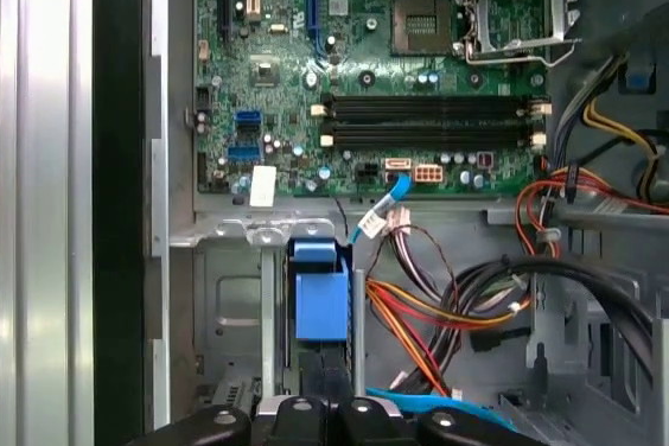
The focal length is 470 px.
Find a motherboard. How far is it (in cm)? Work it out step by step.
Location: (373, 37)
Opposite edges: (196, 49), (545, 49)
Size in the image = 545 - 196 = 349 px
Actual size ≈ 23.6 cm
Depth = focal length · actual size / size in the image = 470 · 23.6 / 349 = 31.8 cm
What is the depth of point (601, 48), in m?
0.294
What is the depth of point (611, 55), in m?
0.308
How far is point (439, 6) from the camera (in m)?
0.323
